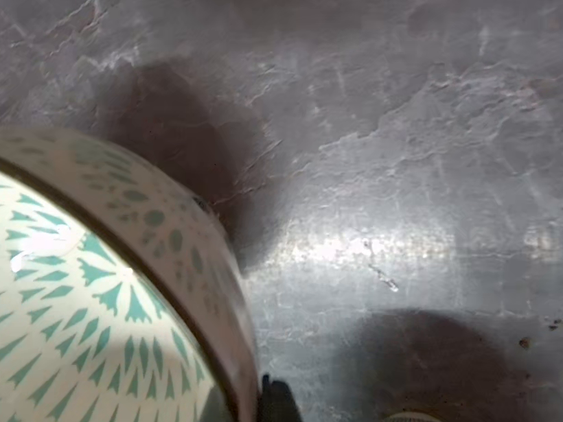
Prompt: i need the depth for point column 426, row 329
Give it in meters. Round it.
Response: Depth: 0.26 meters.

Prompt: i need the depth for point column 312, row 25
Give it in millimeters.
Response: Maybe 213 millimeters.

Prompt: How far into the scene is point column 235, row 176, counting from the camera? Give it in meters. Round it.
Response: 0.25 meters, roughly.

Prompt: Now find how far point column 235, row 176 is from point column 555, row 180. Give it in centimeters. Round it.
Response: I get 15 centimeters.

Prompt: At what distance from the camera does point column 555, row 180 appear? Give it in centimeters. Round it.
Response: It's roughly 22 centimeters from the lens.

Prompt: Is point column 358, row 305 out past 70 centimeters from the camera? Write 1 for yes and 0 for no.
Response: 0

